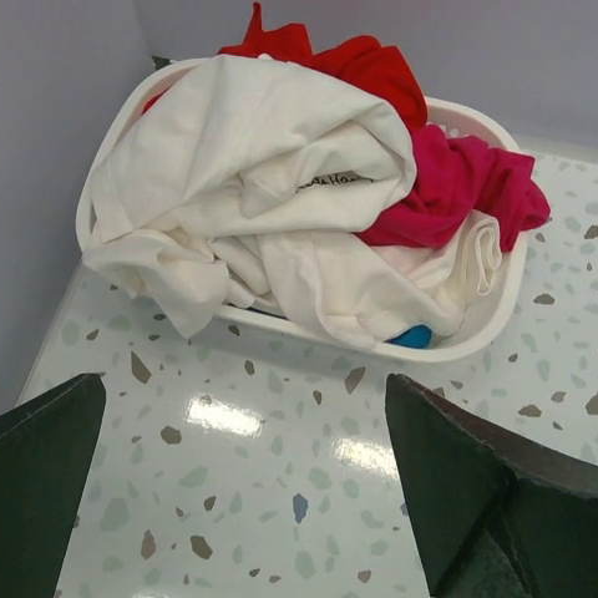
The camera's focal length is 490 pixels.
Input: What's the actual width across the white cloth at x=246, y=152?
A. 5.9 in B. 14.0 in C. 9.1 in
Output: A. 5.9 in
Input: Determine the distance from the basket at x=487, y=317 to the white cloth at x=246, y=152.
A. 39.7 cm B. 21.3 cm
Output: B. 21.3 cm
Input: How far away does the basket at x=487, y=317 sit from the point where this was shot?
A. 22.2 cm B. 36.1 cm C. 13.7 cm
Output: B. 36.1 cm
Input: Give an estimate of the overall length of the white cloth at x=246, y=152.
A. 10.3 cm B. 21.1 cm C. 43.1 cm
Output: B. 21.1 cm
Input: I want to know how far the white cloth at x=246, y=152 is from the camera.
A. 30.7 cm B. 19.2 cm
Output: A. 30.7 cm
